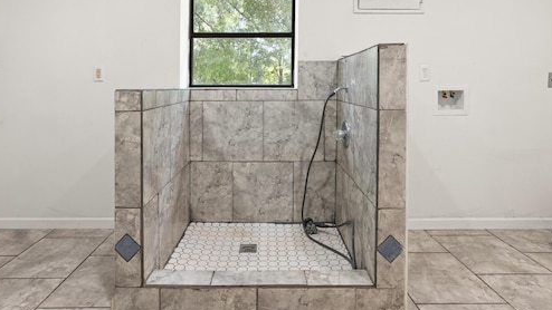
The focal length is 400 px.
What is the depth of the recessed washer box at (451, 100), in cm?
278.9
